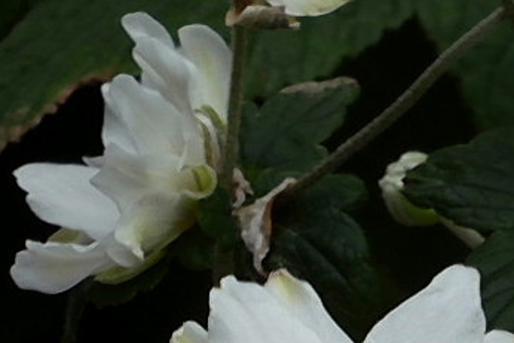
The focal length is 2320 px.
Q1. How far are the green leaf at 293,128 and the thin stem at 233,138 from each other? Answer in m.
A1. The distance is about 0.025 meters.

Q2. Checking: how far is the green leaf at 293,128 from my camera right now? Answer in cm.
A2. About 38.3 centimeters from the camera.

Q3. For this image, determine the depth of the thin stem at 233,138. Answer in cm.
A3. Maybe 36.0 centimeters.

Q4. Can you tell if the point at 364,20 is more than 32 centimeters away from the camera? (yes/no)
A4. Yes.

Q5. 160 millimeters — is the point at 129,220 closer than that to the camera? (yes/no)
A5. No.

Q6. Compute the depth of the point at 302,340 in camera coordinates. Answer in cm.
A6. 33.8 centimeters.

